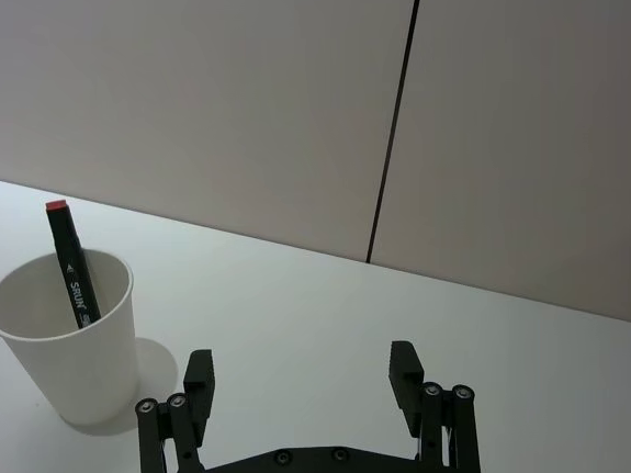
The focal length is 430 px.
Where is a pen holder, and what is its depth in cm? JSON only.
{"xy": [82, 369], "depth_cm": 27.7}
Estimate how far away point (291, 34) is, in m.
0.39
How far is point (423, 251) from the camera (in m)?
0.47
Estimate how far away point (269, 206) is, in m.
0.50
